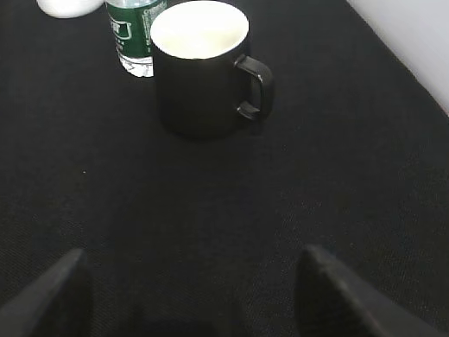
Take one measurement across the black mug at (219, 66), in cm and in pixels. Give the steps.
Real size ≈ 7.3 cm
Endpoints: (153, 75), (261, 62)
Size in the image = √((261 − 153)² + (75 − 62)²) = 109 px
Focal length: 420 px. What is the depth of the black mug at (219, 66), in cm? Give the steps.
Depth = focal length × real size / size in the image = 420 × 7.3 / 109 = 28.1 cm
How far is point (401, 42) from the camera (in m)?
0.378
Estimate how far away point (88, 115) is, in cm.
34.5
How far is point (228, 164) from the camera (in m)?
0.299
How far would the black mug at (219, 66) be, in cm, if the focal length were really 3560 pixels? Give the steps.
Depth = focal length × real size / size in the image = 3560 × 7.3 / 109 = 238.4 cm
